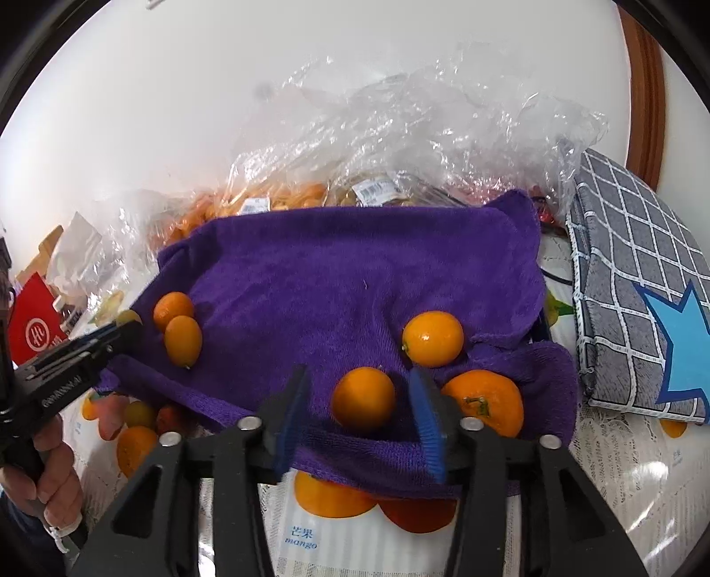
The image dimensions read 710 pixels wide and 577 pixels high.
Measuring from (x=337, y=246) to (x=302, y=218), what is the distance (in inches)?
1.90

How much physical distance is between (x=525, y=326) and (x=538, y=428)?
5.7 cm

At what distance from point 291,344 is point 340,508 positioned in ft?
0.366

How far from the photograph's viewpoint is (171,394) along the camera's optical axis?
0.418ft

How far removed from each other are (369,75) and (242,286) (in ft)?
1.070

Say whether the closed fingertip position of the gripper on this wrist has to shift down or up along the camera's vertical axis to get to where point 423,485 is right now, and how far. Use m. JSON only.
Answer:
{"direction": "down", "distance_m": 0.040}

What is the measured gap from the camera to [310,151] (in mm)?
315

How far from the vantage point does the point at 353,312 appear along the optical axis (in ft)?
0.634

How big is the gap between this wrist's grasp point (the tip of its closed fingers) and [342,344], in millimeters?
49

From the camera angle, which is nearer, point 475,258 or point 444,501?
point 444,501

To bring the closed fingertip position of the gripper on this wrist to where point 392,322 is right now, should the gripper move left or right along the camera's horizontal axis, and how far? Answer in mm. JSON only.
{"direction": "right", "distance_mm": 20}

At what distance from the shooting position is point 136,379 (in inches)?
5.55

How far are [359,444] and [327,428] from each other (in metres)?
0.040

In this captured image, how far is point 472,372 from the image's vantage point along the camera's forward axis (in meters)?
0.112

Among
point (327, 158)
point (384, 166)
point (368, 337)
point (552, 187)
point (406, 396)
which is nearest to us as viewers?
point (406, 396)

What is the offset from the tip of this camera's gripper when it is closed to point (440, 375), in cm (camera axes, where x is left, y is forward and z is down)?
(-4.4, 1.5, 0.5)

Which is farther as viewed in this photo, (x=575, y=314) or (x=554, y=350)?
(x=575, y=314)

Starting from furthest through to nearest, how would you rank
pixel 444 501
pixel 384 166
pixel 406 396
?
pixel 384 166
pixel 406 396
pixel 444 501

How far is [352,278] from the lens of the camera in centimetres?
22.3

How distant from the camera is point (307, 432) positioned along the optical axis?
0.106 meters

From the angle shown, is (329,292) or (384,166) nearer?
(329,292)

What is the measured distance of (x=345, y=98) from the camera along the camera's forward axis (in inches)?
11.45

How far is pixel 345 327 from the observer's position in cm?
18.5

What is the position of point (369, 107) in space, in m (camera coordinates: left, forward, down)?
(-0.012, 0.286, -0.249)

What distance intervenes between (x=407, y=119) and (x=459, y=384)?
0.967 feet

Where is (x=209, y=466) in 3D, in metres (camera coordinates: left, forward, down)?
(0.045, 0.061, 0.049)

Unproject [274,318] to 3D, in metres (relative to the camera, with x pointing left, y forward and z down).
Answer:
(0.066, 0.203, 0.013)
